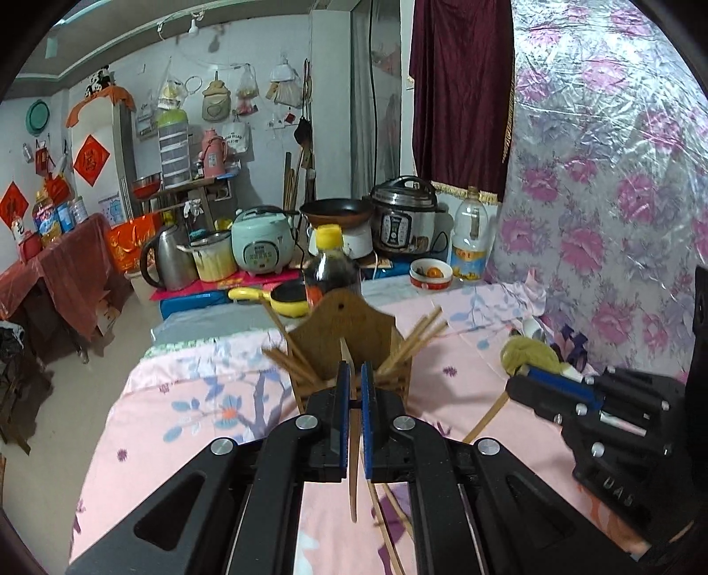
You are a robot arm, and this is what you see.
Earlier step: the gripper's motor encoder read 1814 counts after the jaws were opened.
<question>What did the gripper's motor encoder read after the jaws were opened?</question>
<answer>1814 counts</answer>
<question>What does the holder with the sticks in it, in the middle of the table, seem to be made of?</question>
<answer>Wood</answer>
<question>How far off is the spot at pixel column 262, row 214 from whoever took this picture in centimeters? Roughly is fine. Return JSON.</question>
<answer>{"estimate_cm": 84}</answer>
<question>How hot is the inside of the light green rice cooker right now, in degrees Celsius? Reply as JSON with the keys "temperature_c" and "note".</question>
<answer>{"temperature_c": null, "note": "The temperature inside the cooker can't be told from the photo."}</answer>
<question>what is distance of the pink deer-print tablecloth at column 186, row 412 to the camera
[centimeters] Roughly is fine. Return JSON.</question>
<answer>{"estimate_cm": 37}</answer>
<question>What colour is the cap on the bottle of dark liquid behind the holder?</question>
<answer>Yellow</answer>
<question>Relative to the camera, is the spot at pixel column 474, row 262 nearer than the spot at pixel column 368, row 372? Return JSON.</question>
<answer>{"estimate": false}</answer>
